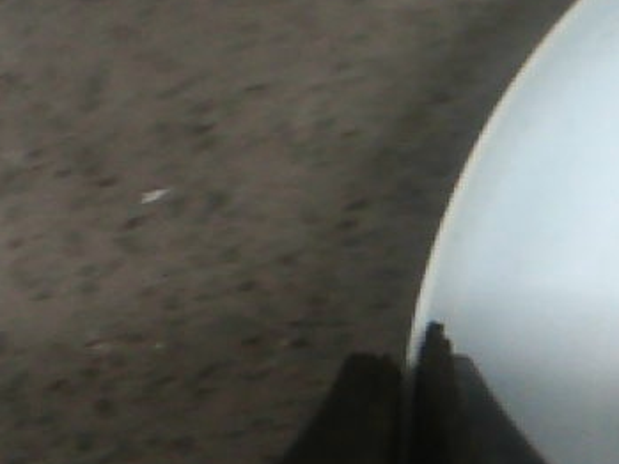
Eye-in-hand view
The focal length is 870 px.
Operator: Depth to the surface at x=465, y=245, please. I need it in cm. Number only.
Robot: 15.1
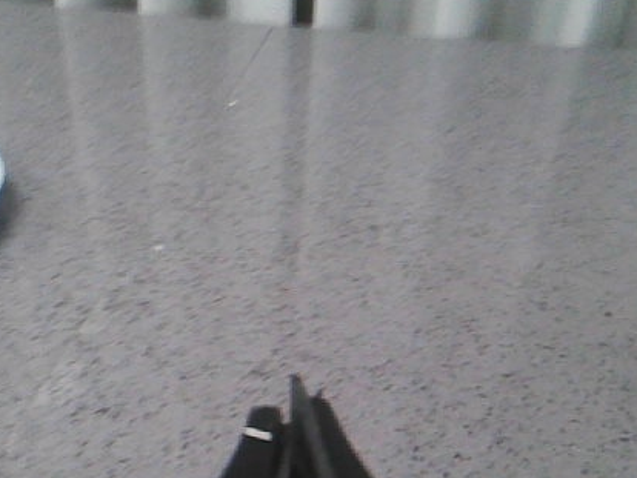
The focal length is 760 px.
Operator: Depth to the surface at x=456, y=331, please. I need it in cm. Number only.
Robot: 34.5
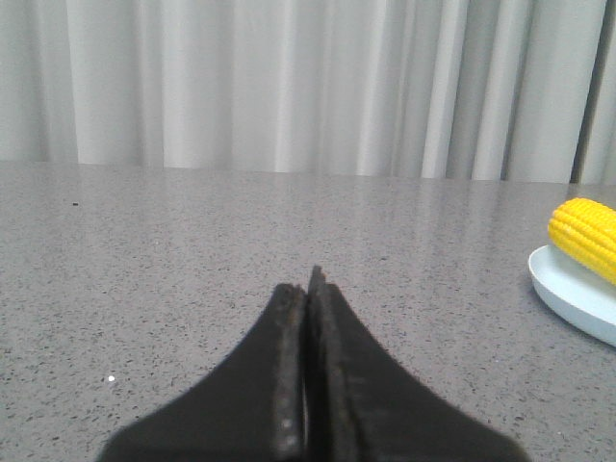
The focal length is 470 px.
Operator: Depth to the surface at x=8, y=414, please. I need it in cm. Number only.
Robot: 23.0
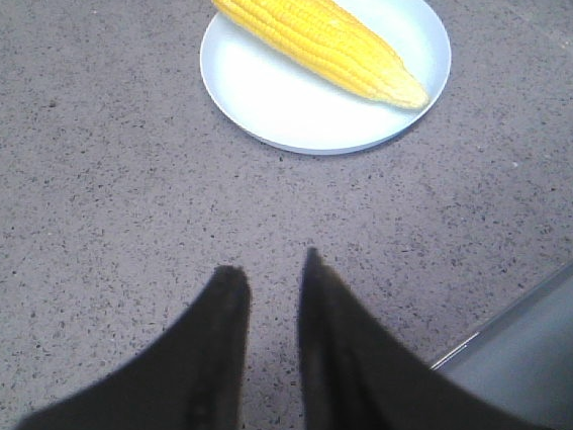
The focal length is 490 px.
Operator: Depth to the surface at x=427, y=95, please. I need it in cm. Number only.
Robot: 34.0
